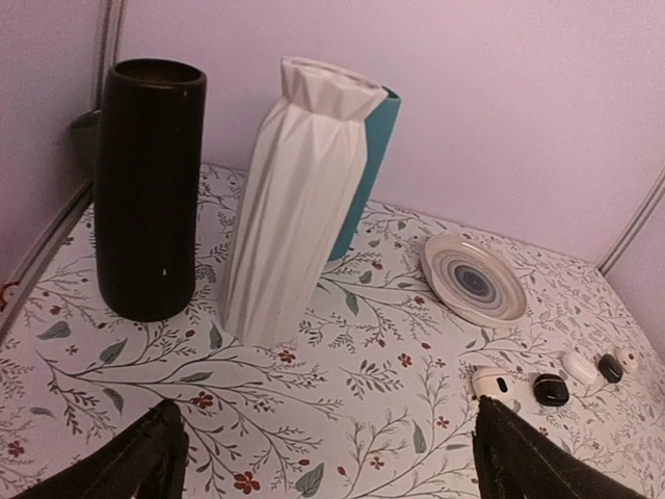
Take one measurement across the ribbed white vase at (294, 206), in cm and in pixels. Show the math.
Real size ≈ 7.1 cm
Edge pixels: (246, 190), (342, 222)
Apparent size = √((342 - 246)² + (222 - 190)²) = 101 px
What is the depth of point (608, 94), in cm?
49.8
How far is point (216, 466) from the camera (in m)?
0.217
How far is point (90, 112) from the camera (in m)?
0.419
